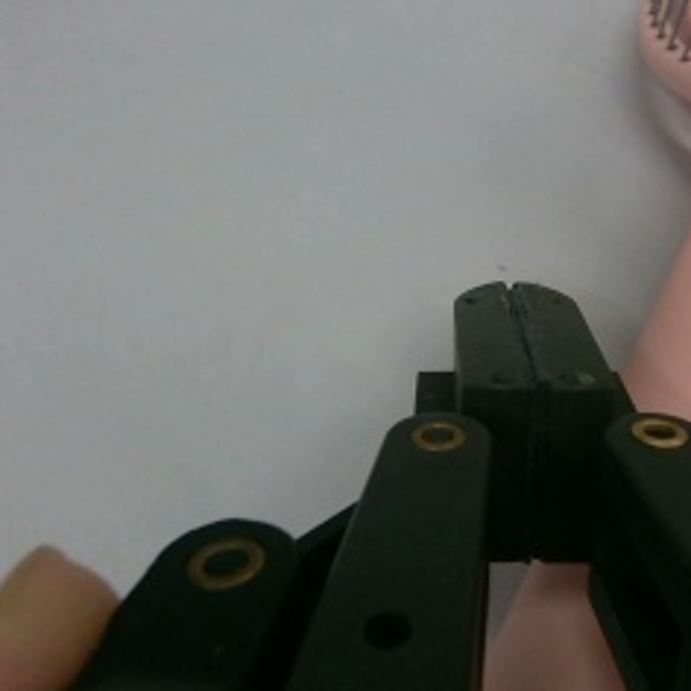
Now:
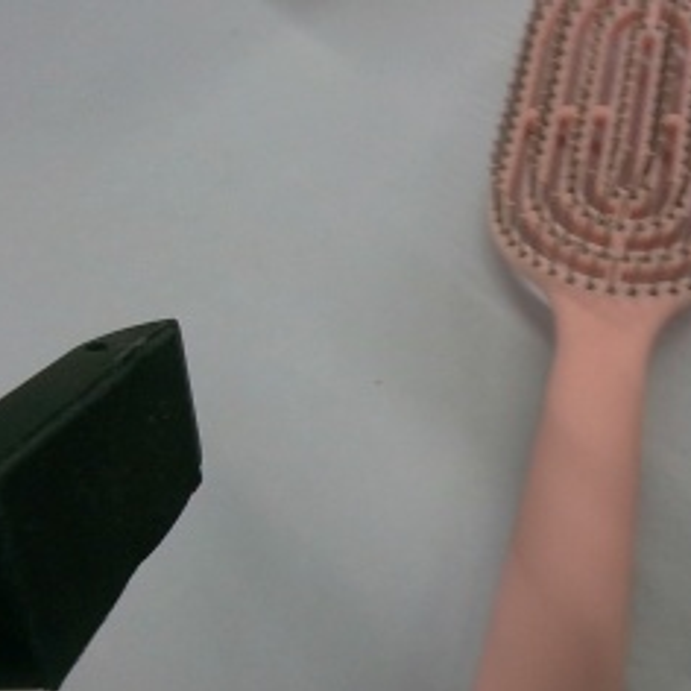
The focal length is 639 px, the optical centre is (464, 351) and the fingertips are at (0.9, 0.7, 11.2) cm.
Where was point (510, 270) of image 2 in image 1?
[659, 110]
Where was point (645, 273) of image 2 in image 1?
out of view
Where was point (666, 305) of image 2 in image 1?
out of view
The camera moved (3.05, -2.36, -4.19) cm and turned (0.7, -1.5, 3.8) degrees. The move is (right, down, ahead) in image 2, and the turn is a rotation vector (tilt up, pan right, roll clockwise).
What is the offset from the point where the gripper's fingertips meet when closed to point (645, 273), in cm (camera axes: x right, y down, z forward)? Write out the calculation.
Match in image 1: out of view, so can't triangulate
Estimated depth ~ 16.2 cm
Right of the camera = (x - centre x) * depth / focal length = (645 - 464) * 16.2 / 639 = 4.6 cm
Down from the camera = (y - centre y) * depth / focal length = (273 - 351) * 16.2 / 639 = -2.0 cm
Offset = (right, down, depth) - fingertips = (4.6, -2.0, 16.2) - (0.9, 0.7, 11.2) = (3.7, -2.7, 5.0) cm
Between the fingers? no
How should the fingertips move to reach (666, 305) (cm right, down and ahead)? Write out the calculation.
Match in image 1: out of view, so can't triangulate
Estimated depth ~ 15.9 cm
Right of the camera = (x - centre x) * depth / focal length = (666 - 464) * 15.9 / 639 = 5.0 cm
Down from the camera = (y - centre y) * depth / focal length = (305 - 351) * 15.9 / 639 = -1.1 cm
Offset = (right, down, depth) - fingertips = (5.0, -1.1, 15.9) - (0.9, 0.7, 11.2) = (4.1, -1.8, 4.7) cm
Between the fingers? no
